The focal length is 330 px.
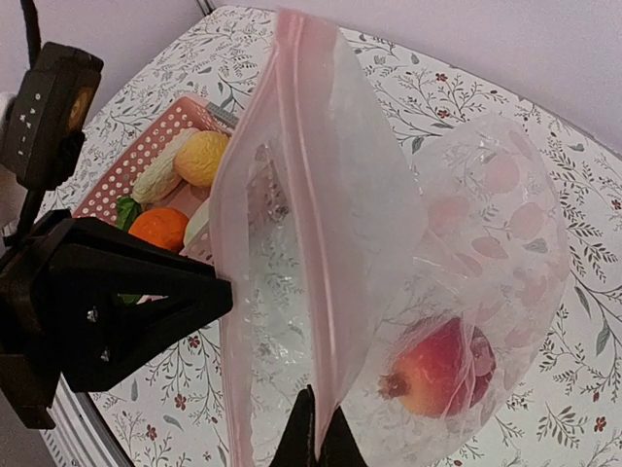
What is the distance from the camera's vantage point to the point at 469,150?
36.0cm

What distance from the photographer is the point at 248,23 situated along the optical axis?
0.604 m

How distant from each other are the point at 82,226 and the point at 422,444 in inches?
12.49

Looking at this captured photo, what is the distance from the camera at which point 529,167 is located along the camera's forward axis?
1.088 feet

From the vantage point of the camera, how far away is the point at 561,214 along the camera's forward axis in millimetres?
300

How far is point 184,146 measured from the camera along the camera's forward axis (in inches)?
14.84

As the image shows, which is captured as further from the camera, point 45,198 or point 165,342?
point 45,198

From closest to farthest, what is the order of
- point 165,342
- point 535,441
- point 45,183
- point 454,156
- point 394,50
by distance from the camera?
1. point 45,183
2. point 165,342
3. point 535,441
4. point 454,156
5. point 394,50

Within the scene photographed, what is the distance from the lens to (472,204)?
0.327 meters

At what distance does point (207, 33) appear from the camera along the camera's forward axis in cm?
62.9

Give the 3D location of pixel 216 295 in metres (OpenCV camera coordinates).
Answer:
(-0.043, 0.029, 0.144)

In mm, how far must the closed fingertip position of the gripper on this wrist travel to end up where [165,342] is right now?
80

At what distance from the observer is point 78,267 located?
0.101 m

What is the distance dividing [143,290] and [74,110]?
0.078 meters

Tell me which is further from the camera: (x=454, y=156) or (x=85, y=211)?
(x=85, y=211)

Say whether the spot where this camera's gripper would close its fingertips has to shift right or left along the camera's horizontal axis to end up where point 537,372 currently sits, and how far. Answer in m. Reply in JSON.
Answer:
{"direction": "right", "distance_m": 0.219}

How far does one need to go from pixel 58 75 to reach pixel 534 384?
1.308 feet

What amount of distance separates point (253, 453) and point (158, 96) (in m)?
0.615

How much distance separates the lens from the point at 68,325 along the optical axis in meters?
0.103

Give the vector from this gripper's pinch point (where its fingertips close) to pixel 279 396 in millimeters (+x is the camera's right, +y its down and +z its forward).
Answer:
(-34, 113, 211)

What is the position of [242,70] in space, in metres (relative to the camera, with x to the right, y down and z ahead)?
(-0.122, -0.282, 0.528)

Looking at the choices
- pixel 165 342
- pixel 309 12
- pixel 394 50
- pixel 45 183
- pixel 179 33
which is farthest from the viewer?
pixel 179 33

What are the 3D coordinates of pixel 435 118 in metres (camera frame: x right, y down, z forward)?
(0.161, -0.147, 0.394)

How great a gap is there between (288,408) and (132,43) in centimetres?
82.4

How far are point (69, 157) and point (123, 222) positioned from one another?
324 mm

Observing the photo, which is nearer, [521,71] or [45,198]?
[521,71]

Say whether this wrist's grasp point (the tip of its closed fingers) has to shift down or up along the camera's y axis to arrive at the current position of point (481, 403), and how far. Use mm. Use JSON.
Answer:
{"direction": "down", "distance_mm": 109}
